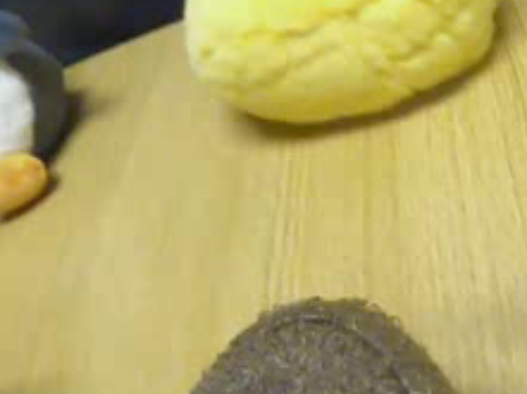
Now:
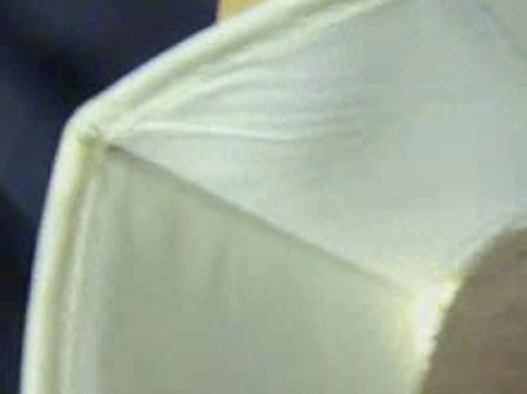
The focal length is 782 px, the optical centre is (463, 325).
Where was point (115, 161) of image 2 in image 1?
out of view
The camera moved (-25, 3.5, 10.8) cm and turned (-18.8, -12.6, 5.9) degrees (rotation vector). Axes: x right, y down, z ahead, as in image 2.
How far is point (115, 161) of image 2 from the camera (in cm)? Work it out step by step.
In image 1: out of view, so can't triangulate
Estimated depth ≈ 16.2 cm
